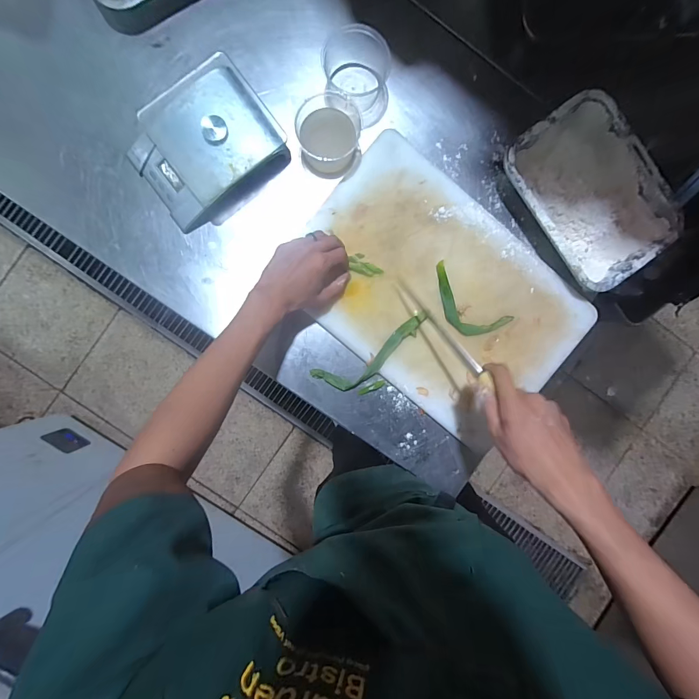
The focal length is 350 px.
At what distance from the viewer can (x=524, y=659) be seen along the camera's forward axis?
0.716 feet

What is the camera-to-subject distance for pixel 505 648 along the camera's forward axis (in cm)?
22.2

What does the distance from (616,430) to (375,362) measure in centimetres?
147.8

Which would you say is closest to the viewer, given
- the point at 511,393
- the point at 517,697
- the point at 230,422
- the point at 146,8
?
the point at 517,697

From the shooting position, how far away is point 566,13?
55.6 centimetres

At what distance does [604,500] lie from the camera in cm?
33.3

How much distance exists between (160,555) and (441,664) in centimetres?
19.2

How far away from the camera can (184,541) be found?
0.250m

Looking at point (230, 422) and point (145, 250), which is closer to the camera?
point (145, 250)

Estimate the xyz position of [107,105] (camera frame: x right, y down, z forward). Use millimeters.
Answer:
(-356, -358, 509)

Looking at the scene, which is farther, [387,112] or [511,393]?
[387,112]

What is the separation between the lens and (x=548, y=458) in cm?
35.3

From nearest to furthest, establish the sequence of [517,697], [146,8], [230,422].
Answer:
[517,697]
[146,8]
[230,422]

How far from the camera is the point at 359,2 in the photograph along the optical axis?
508mm

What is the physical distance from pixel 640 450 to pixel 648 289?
0.826 metres

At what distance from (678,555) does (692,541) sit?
84 millimetres

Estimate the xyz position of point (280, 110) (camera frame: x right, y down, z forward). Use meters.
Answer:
(-0.102, -0.354, 0.513)

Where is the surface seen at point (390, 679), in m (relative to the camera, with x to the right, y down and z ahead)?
(0.023, 0.190, 0.200)

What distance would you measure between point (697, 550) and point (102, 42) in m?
2.387

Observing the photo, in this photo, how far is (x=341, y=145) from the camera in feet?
1.734

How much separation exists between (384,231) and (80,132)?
0.467m

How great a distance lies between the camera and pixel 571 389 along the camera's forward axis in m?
1.469

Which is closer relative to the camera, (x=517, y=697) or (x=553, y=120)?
(x=517, y=697)
